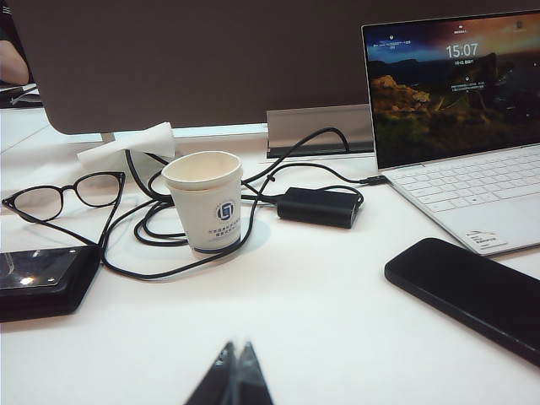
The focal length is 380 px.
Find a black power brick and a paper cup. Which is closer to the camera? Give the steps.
Black power brick: pixel (323, 207), depth ≈ 43.5 cm
Paper cup: pixel (208, 193), depth ≈ 34.7 cm
Compare the depths: 34.7 < 43.5
Closer to the camera: paper cup
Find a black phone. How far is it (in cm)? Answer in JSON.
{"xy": [494, 299], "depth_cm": 30.6}
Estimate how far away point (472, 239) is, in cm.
38.4
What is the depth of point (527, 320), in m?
0.28
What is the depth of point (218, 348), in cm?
29.3
